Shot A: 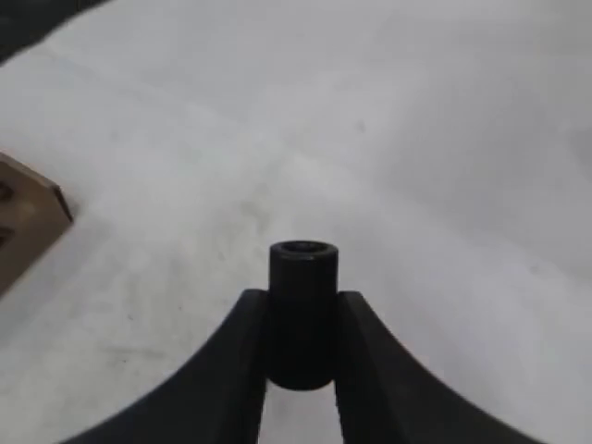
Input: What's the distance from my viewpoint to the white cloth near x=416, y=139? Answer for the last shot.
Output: 42.0 centimeters
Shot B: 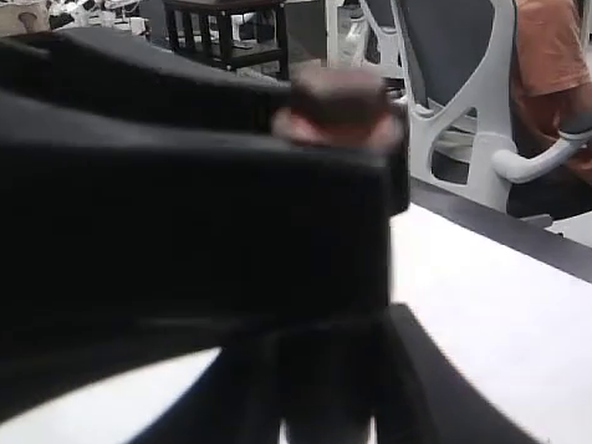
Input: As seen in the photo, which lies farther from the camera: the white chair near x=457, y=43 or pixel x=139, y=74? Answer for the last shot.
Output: the white chair near x=457, y=43
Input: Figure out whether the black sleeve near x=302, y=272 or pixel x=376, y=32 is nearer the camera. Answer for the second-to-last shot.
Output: the black sleeve near x=302, y=272
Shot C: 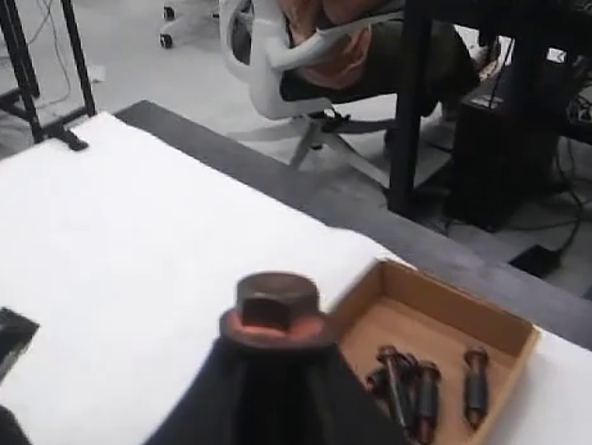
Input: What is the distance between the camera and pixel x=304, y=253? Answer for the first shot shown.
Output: 11.0 centimeters
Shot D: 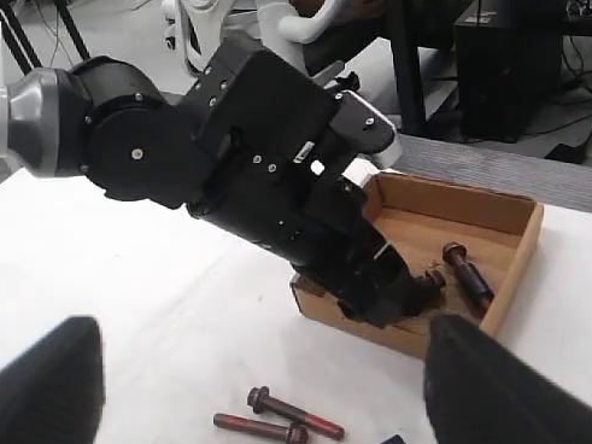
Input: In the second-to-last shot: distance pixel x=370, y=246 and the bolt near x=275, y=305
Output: 56.9 centimeters
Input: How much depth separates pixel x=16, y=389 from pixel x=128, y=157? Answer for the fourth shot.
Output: 23.9 centimeters
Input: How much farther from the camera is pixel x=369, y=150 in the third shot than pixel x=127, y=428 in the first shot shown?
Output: 200.2 centimeters
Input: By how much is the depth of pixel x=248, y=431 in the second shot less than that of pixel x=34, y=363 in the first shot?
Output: 21.3 centimeters
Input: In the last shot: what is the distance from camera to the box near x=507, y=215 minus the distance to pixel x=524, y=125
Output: -124.6 centimeters
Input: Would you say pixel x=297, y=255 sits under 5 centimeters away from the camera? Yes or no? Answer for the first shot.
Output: no
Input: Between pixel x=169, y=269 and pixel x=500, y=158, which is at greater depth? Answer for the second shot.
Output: pixel x=500, y=158
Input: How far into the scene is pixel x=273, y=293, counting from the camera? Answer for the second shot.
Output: 8.5 centimeters
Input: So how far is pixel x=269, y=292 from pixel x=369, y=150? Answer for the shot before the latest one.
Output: 198.4 centimeters
